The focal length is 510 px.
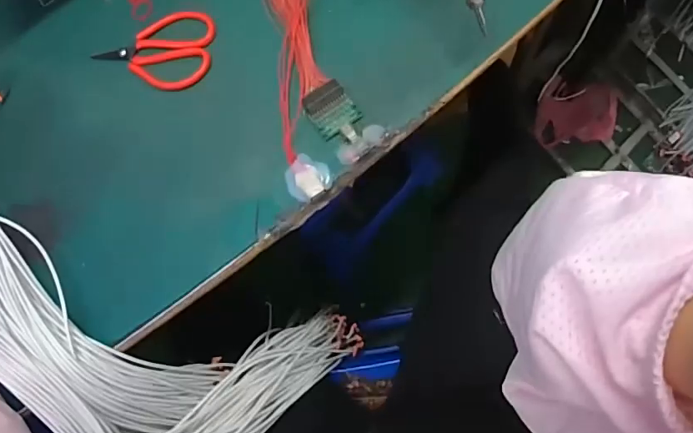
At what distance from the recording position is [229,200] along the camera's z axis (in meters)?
0.404

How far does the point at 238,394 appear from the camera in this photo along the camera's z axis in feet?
1.614

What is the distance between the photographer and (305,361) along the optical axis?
0.577 m

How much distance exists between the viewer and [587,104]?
1067mm

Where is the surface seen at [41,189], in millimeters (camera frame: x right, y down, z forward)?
(-288, -11, 426)

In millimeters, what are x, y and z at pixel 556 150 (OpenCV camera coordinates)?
(516, -143, 1179)

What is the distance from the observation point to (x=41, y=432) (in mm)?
359

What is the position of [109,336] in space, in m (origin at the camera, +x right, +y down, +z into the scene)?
(-0.194, 0.110, 0.393)

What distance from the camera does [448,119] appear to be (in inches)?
35.44

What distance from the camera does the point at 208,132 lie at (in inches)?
16.30

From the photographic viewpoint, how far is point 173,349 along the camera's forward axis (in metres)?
0.593

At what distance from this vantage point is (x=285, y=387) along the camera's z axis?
0.535 m
